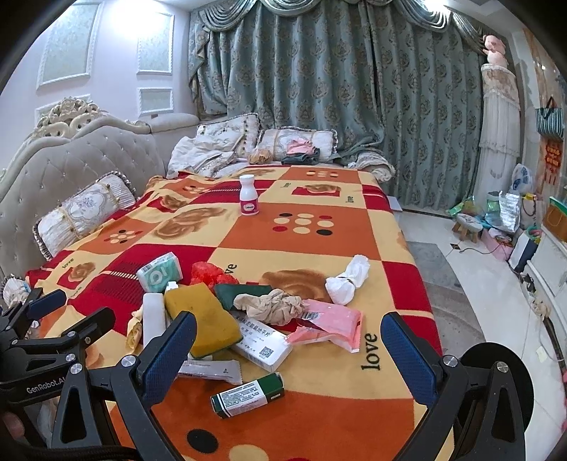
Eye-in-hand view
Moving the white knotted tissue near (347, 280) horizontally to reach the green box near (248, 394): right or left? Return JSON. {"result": "left"}
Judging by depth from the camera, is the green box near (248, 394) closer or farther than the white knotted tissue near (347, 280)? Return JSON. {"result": "closer"}
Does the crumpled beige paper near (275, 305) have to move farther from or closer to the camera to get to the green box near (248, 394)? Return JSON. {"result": "closer"}
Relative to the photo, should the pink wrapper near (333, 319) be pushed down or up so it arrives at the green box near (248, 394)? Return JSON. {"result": "down"}
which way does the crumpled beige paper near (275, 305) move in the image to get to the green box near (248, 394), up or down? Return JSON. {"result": "down"}
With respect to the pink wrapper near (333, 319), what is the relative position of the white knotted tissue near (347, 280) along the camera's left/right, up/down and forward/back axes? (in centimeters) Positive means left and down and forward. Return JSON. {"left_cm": -3.3, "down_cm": -4.2, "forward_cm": 5.5}
